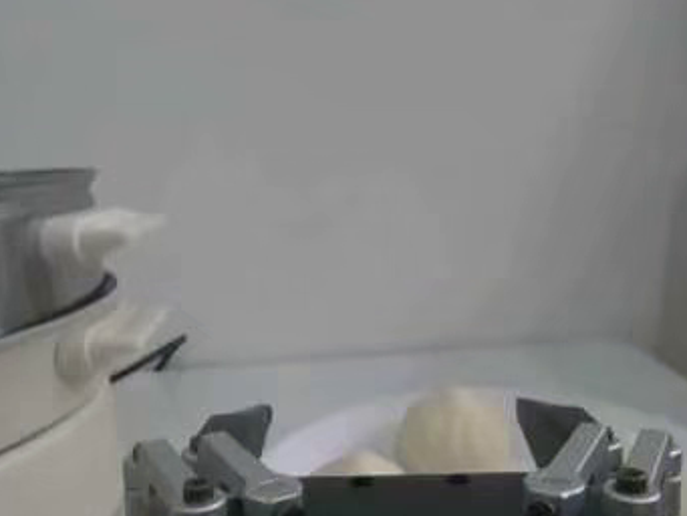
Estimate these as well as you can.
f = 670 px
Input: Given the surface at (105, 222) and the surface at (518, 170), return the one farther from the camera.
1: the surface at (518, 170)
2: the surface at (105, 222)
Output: 1
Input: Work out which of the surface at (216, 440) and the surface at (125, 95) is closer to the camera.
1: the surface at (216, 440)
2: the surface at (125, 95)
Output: 1
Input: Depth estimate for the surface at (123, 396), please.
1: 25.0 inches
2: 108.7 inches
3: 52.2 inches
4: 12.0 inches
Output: 1
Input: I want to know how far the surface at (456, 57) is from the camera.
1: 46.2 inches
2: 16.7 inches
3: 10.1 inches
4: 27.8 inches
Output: 4
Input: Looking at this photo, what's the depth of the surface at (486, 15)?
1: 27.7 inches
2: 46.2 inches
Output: 1
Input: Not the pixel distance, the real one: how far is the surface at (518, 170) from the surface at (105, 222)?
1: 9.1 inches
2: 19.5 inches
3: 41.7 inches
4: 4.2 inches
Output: 2
